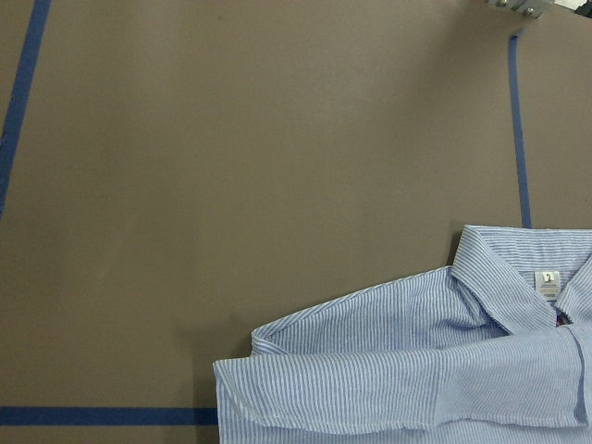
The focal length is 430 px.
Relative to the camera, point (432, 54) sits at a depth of 15.0 inches.
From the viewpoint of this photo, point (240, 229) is 11.6 inches away.
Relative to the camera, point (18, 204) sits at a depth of 10.2 inches.
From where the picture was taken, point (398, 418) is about 10.6 inches away.
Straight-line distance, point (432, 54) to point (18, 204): 13.5 inches.
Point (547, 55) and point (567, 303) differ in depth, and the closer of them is point (567, 303).
